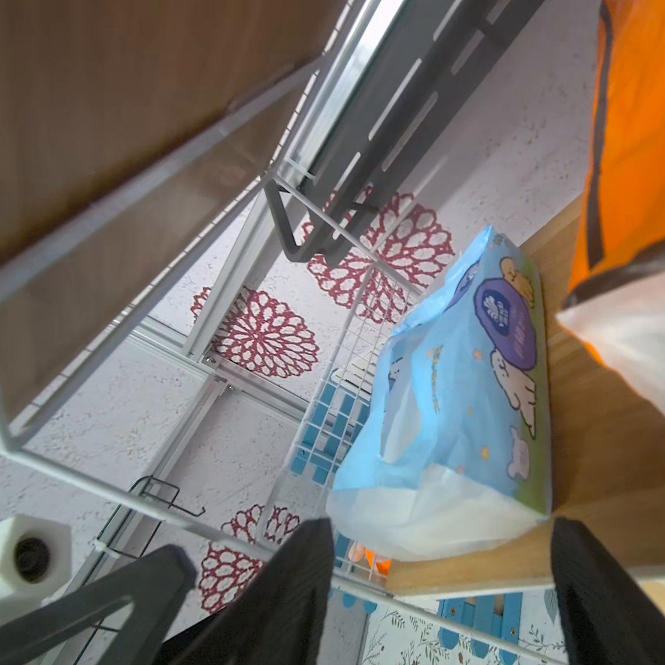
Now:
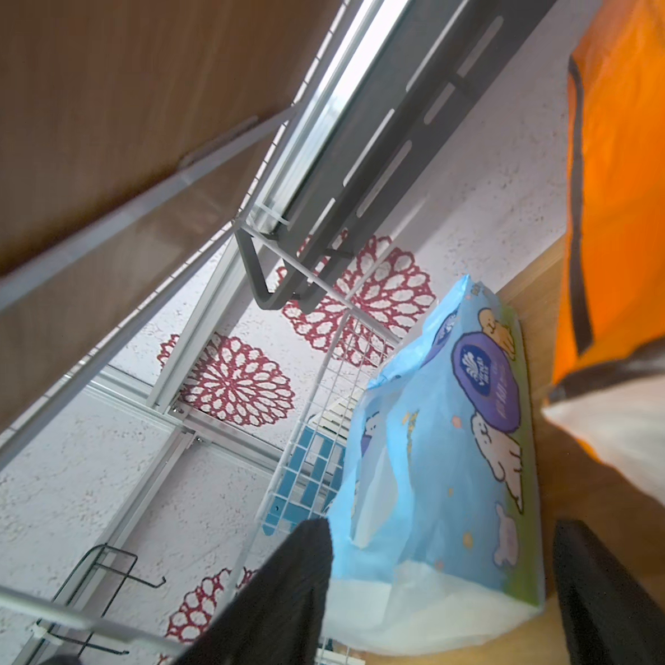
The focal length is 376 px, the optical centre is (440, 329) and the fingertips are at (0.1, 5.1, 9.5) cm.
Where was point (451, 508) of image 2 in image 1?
[471, 425]
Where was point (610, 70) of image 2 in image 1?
[639, 13]
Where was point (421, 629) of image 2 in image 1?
[441, 532]
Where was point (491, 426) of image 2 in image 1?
[509, 362]
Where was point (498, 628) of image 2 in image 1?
[509, 534]
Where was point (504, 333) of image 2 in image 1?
[524, 283]
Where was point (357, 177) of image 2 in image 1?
[383, 130]
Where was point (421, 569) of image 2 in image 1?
[444, 472]
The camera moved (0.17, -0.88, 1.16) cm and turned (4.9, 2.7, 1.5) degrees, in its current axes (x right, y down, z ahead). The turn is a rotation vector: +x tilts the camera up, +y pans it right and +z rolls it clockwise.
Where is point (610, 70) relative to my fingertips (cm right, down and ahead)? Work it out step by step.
Match in image 1: (639, 13)
Lens distortion: small, but non-square pixels can throw off triangulation
Depth ≈ 10.1 cm
Right of the camera ≈ 4.6 cm
Down from the camera ≈ -6.5 cm
From the fingertips = (right, down, depth) − fingertips = (4.6, -6.5, 10.1) − (0.1, 5.1, 9.5) = (4.5, -11.6, 0.6) cm
Between the fingers? no
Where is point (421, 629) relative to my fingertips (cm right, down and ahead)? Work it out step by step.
Match in image 1: (441, 532)
Lens distortion: small
With the camera's turn undone = (441, 532) rotated by (-4.9, -2.7, -1.5) degrees = (429, 576)
Disparity in y = 576 − 629 = -53 px
Pixels from centre = 576 − 329 = 247 px
Depth = (focal length × move down − pixels from centre × move ahead) ÷ disparity = (376 × (-0.88) − 247 × 1.16) ÷ (-53) = (-330.88 − 286.52) ÷ (-53) = -617.4 ÷ (-53) = 11.6 cm
Right of the camera ≈ -0.6 cm
Down from the camera ≈ 8.6 cm
From the fingertips = (right, down, depth) − fingertips = (-0.6, 8.6, 11.6) − (0.1, 5.1, 9.5) = (-0.7, 3.5, 2.1) cm
Between the fingers? no
